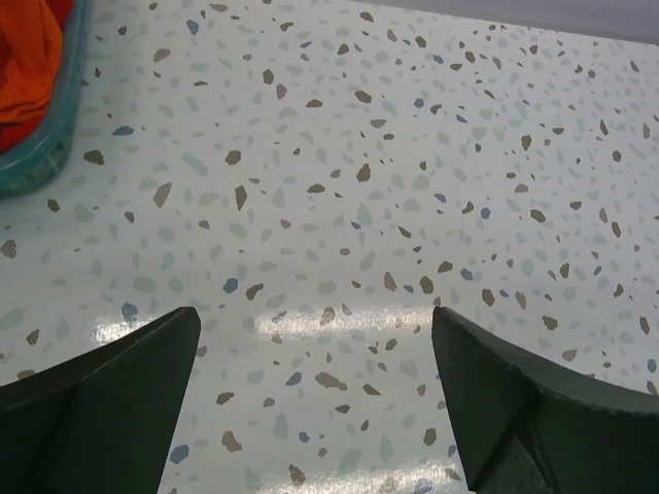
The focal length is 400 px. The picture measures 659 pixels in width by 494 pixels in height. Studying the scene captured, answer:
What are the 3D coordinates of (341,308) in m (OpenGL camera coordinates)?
(0.005, -0.056, -0.390)

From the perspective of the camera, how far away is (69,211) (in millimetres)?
361

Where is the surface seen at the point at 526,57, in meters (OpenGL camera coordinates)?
(0.268, 0.272, -0.558)

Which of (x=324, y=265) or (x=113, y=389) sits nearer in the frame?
(x=113, y=389)

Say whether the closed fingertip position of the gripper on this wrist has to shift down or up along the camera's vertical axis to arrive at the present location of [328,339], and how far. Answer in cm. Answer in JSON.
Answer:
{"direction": "down", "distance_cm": 5.9}

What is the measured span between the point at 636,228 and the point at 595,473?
0.566m

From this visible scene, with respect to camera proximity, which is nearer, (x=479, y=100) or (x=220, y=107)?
(x=220, y=107)

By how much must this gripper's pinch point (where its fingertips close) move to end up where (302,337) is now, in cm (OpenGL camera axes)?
(-2.3, -5.6, -22.5)

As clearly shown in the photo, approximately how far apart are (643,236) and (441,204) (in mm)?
279

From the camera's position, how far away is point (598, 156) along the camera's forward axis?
1.736 feet

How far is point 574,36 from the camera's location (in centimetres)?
59.6

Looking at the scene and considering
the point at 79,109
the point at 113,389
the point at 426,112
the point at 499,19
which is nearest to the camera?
the point at 113,389

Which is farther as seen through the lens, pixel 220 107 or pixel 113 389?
pixel 220 107

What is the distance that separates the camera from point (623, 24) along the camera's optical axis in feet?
2.035

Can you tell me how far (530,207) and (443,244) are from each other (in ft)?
0.434

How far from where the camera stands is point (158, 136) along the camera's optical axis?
0.402 metres

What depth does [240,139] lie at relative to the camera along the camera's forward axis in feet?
1.381

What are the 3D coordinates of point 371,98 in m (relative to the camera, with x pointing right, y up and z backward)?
(0.042, 0.181, -0.475)

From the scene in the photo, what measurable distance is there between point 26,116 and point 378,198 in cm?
31.4

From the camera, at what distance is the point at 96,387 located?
0.083m

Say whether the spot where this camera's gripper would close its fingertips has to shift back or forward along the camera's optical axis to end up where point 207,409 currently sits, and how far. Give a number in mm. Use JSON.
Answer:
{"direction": "forward", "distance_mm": 189}

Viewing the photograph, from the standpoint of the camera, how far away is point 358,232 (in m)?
0.419

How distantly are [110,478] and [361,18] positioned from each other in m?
0.556

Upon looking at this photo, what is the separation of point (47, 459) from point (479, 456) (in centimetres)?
9.4

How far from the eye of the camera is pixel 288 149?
0.430 meters

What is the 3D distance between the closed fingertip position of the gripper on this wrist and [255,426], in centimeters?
23.9

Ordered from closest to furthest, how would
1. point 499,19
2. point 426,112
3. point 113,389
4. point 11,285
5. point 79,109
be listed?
point 113,389
point 11,285
point 79,109
point 426,112
point 499,19
